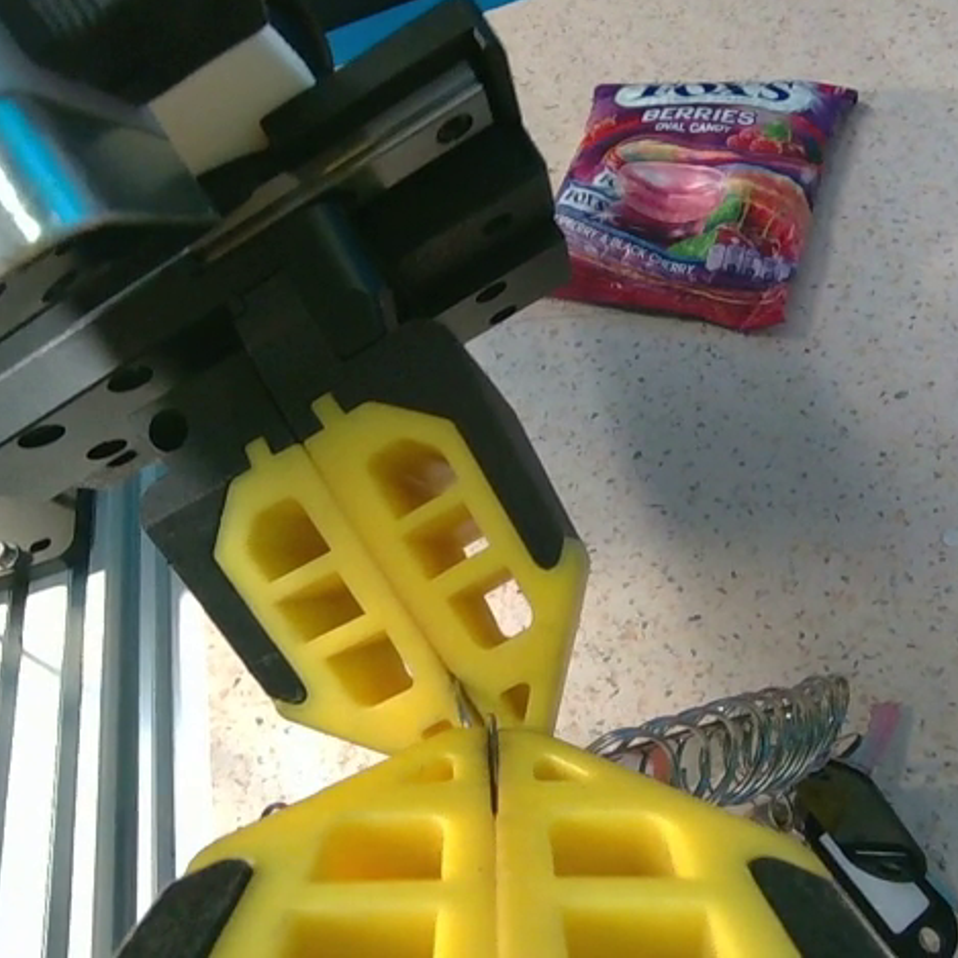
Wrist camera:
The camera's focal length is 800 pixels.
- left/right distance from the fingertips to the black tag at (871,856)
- right 11.0 cm
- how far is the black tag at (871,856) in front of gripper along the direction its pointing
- 8.9 cm
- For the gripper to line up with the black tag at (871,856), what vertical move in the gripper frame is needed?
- down 12.8 cm
